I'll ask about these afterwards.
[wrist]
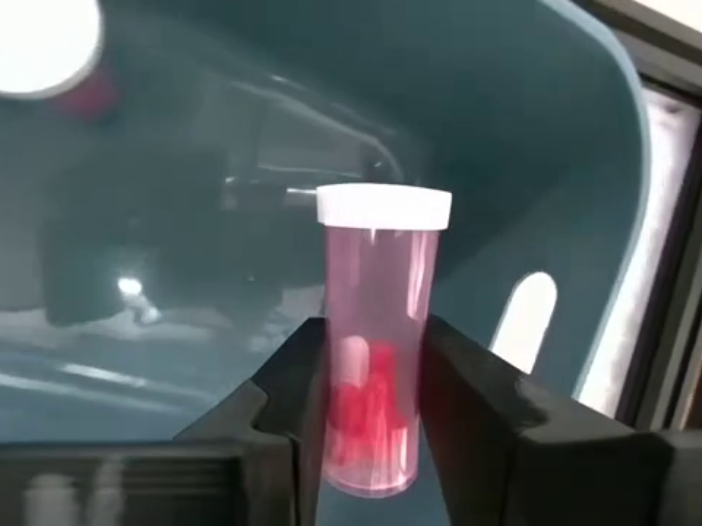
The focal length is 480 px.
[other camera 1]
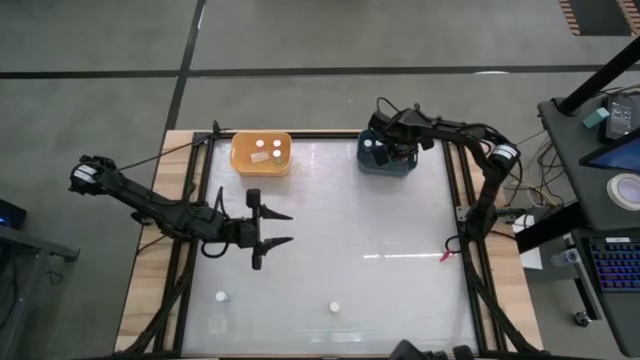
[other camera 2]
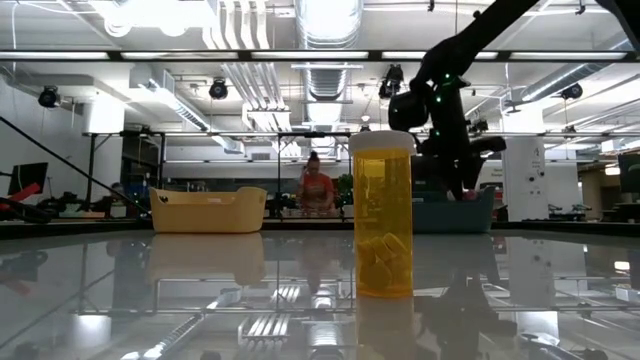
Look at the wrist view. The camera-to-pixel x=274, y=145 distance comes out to 6.2 inches.
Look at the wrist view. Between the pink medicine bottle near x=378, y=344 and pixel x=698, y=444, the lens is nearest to pixel x=698, y=444.
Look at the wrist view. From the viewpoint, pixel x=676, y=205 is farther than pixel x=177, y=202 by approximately 2.5 inches.
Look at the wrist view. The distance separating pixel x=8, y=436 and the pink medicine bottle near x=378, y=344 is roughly 5.3 inches.
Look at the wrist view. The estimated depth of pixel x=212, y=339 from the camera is 6.3 inches.
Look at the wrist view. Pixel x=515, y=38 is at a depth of 4.1 inches.
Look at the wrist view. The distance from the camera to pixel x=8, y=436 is 5.8 inches.
